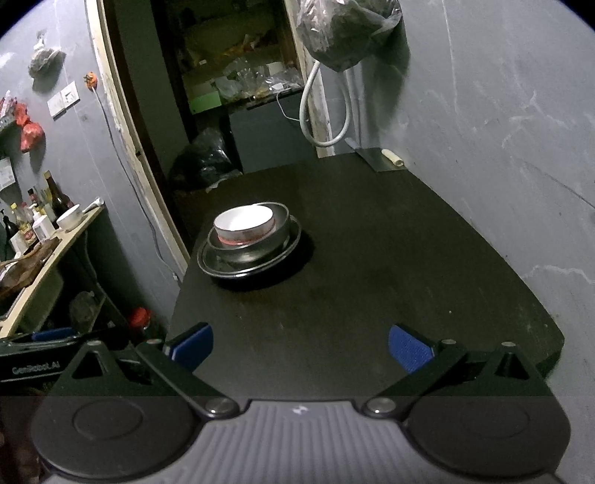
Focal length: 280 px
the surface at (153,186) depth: 0.989 metres
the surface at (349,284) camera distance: 0.348 metres
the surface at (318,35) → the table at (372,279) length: 0.528 metres
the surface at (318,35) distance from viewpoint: 0.459 metres
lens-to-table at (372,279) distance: 0.347 metres
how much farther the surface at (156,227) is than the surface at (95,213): 0.184 metres
